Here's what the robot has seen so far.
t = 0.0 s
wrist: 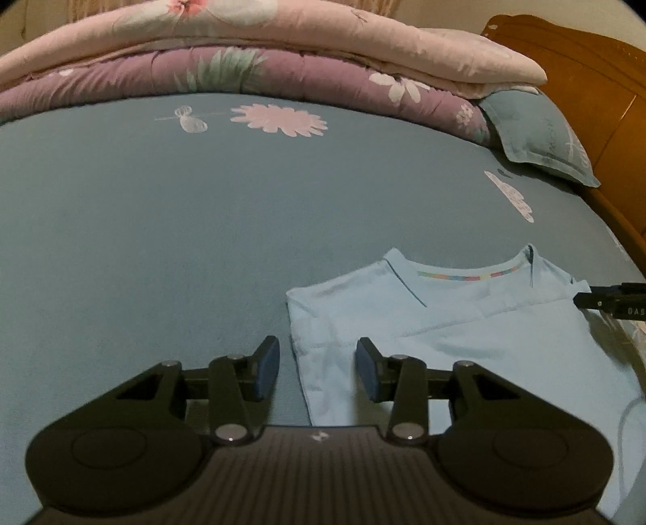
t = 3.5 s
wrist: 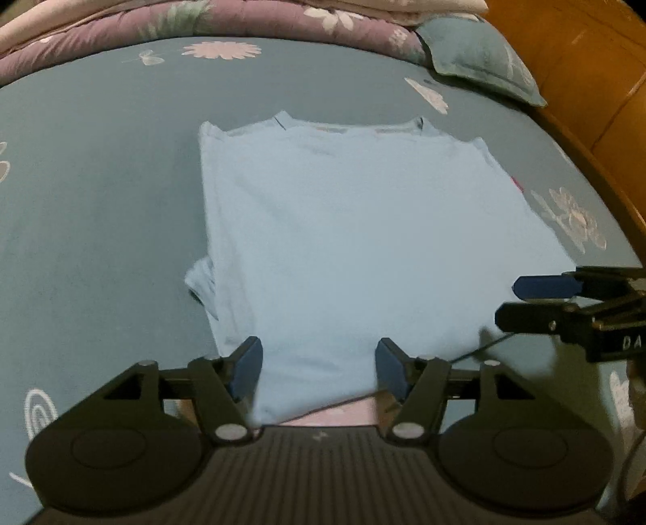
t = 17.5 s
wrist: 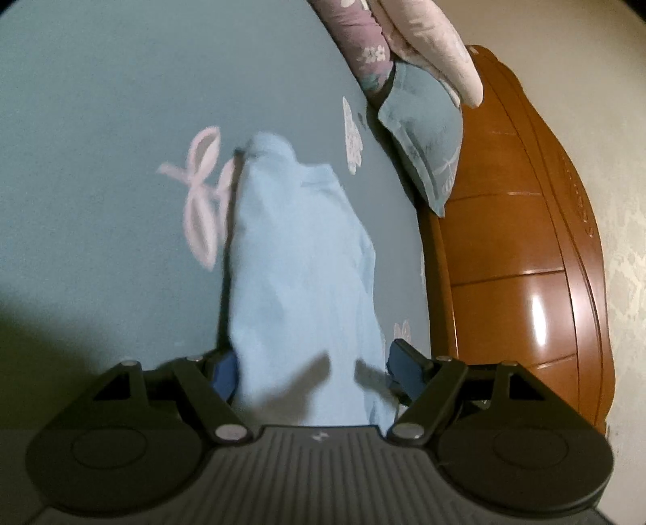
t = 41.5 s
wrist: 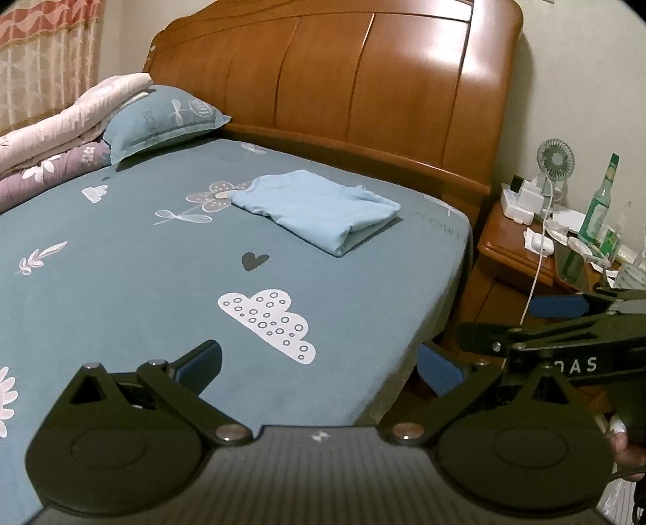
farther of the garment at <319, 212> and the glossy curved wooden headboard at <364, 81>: The glossy curved wooden headboard
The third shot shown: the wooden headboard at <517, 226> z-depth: 74 cm
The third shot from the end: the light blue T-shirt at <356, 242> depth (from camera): 22 cm
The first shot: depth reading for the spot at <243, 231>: 22 cm
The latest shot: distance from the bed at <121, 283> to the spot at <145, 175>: 49 cm
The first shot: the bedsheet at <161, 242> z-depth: 19 cm
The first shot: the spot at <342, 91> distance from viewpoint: 49 cm
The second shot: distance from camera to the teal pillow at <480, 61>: 53 cm
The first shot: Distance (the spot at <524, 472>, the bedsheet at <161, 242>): 23 cm
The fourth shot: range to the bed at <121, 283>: 34 cm
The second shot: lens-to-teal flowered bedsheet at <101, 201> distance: 19 cm
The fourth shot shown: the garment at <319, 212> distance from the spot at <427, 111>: 38 cm
